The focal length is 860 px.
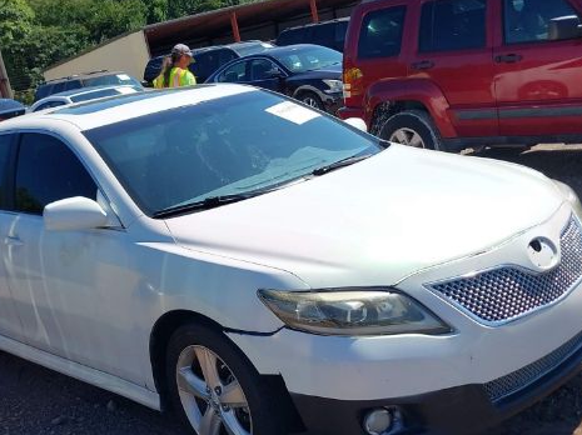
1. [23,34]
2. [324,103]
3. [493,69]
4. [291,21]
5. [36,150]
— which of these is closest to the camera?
[36,150]

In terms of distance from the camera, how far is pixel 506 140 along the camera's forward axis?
853 centimetres

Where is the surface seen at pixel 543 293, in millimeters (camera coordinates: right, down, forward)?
(1002, 304, 3494)

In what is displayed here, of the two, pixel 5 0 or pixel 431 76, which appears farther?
pixel 5 0

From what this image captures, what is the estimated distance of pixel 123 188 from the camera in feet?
13.6

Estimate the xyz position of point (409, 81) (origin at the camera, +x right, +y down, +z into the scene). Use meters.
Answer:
(1.21, -1.38, 9.05)

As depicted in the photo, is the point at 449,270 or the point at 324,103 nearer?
the point at 449,270

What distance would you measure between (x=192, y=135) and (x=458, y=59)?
4.78m

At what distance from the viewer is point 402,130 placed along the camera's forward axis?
30.5ft

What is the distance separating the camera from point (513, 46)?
8281mm

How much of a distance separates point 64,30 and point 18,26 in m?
4.62

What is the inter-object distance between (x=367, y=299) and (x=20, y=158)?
2565mm

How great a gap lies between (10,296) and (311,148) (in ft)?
6.34

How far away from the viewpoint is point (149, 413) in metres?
4.64

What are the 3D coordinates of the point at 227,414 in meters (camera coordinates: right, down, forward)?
(-0.27, 0.84, 3.63)

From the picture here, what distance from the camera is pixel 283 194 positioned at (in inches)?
163

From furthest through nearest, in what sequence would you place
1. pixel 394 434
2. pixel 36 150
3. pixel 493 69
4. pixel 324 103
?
1. pixel 324 103
2. pixel 493 69
3. pixel 36 150
4. pixel 394 434

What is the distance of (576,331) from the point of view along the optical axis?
3.59 meters

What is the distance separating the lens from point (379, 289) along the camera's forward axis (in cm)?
324

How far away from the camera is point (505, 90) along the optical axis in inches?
329

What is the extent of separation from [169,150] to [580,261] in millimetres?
2039

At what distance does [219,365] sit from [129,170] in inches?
47.2

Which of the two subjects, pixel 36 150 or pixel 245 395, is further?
pixel 36 150
